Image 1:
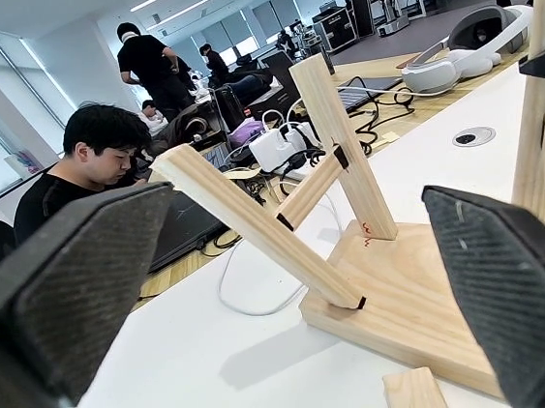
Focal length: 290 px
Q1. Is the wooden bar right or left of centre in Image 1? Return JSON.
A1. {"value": "left"}

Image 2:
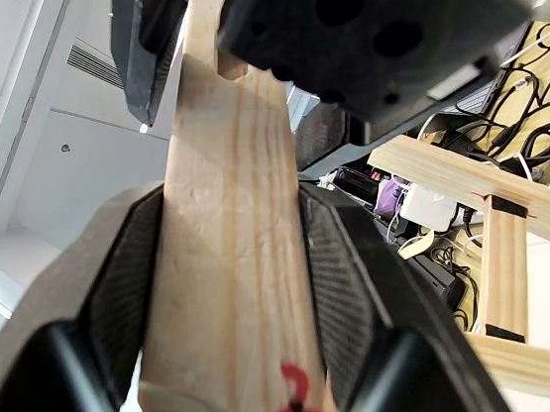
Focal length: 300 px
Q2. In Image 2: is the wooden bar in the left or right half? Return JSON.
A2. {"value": "right"}

